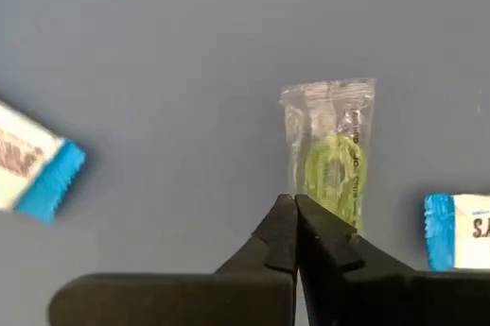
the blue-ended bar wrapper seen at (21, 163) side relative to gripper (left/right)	left
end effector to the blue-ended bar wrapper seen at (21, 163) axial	0.5 centimeters
